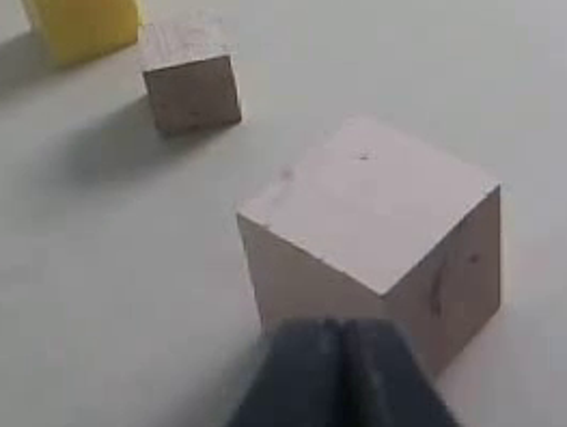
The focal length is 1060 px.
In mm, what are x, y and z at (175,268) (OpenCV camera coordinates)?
(-54, 27, 538)

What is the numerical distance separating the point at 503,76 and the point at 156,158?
207mm

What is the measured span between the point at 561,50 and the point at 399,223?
249 millimetres

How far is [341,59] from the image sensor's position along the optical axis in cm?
64.7

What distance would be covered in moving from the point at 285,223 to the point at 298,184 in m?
0.023

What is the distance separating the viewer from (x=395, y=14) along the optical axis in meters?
0.673

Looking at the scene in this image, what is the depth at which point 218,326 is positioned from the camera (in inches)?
19.95

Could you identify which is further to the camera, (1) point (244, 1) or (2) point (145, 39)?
(1) point (244, 1)

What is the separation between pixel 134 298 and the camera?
528mm

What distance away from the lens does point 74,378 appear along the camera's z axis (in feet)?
1.636

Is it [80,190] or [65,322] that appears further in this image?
[80,190]

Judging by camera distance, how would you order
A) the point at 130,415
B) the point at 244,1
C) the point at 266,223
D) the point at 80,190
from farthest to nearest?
1. the point at 244,1
2. the point at 80,190
3. the point at 130,415
4. the point at 266,223

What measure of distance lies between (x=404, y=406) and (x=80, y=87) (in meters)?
0.590

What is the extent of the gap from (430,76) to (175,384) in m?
0.247

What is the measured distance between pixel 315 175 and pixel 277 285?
5.0 cm

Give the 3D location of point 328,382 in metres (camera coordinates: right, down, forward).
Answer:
(0.004, 0.016, 0.100)

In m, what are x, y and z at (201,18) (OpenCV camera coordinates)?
(-0.048, -0.114, 0.613)

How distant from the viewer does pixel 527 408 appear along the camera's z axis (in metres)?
0.449

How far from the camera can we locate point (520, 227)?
524 mm

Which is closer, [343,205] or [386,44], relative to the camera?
[343,205]

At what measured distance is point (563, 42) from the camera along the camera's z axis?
2.060ft

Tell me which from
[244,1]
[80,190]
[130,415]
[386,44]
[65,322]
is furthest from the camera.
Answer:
[244,1]

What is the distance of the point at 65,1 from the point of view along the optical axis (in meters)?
0.653
